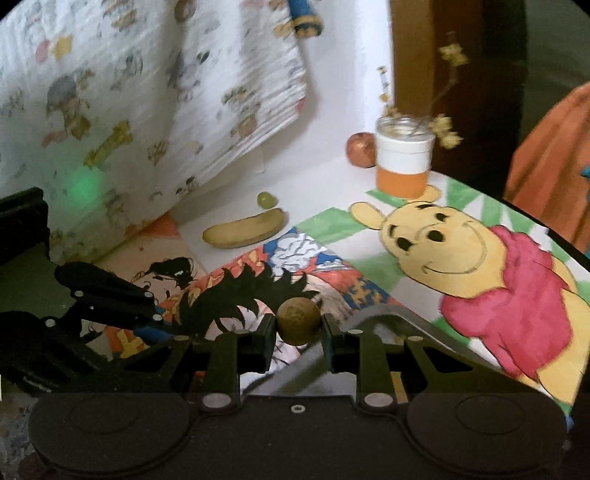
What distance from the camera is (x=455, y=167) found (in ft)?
1.567

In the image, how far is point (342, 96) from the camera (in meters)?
0.423

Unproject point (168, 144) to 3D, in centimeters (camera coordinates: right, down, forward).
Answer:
(-16.5, -14.0, 30.4)

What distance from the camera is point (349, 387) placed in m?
0.195

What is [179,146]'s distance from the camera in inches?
12.41

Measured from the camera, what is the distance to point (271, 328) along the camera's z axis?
0.430 ft

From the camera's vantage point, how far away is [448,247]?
0.293m

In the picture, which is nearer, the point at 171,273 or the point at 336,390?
the point at 336,390

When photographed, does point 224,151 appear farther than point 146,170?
Yes

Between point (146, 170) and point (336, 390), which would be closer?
point (336, 390)

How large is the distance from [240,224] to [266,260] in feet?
0.182

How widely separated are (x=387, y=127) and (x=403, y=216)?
12.5 centimetres

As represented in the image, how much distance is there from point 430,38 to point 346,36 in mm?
148

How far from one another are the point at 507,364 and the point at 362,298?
0.156 metres

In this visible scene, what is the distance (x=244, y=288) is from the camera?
0.285 meters

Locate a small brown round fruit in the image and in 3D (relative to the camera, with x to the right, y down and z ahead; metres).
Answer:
[298,327], at (0.001, 0.038, 0.141)

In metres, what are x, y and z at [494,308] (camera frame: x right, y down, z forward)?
(0.195, 0.053, 0.219)

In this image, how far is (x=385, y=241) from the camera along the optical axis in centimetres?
31.7
